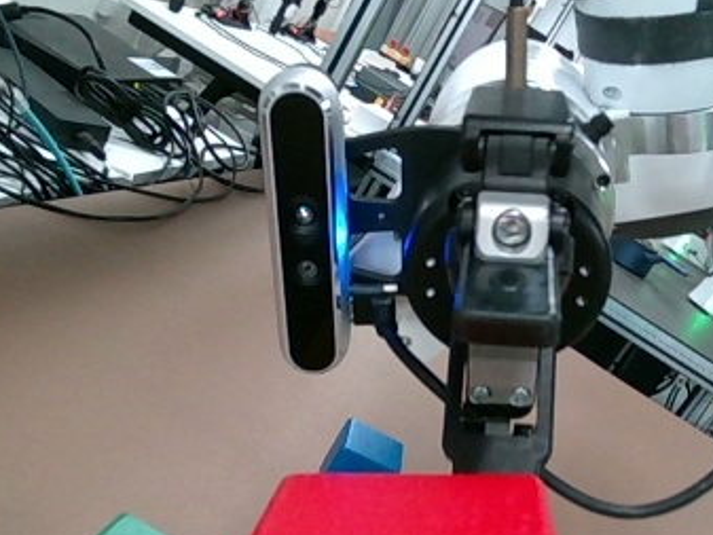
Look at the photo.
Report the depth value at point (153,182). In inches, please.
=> 42.3 in.
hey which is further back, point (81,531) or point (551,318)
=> Point (81,531).
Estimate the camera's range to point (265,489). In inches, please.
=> 23.2 in.
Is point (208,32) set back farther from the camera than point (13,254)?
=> Yes.
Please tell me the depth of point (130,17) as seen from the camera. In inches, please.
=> 88.5 in.
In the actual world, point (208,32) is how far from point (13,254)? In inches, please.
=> 68.8 in.
